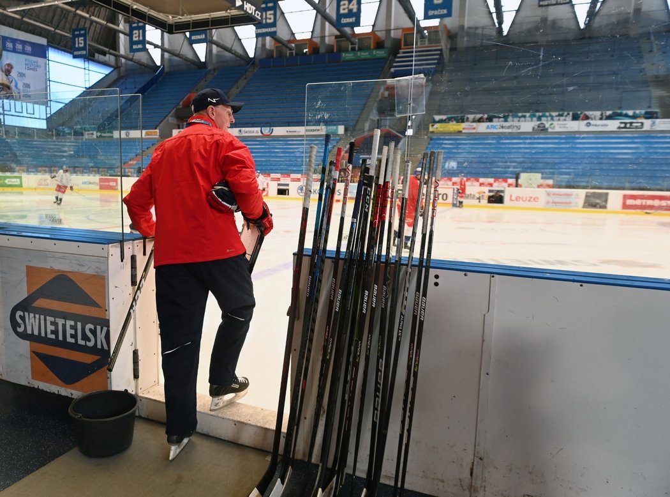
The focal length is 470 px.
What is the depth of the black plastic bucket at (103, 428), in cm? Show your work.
Edge pixels: (68, 411), (136, 411)
Physical size ≈ 24.2 cm
Size in pixels = 136 - 68 = 68 px
Distance = focal length · physical size / size in pixels = 470 · 24.2 / 68 = 167.3 cm
